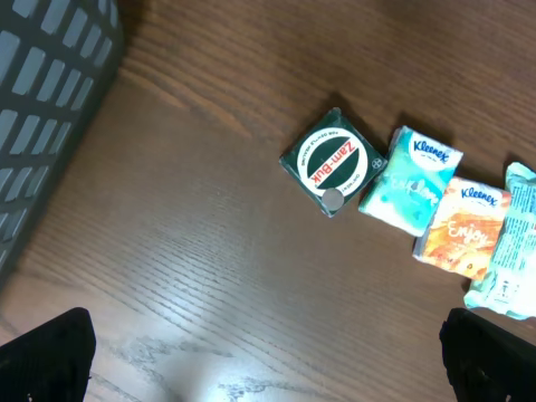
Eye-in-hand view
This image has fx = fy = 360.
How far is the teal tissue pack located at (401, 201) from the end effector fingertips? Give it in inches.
Around 8.5 inches
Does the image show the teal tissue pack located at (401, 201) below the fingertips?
No
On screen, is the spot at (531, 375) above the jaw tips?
No
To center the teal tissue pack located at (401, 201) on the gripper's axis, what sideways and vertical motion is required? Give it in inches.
4.2 inches to the right, then 2.0 inches down
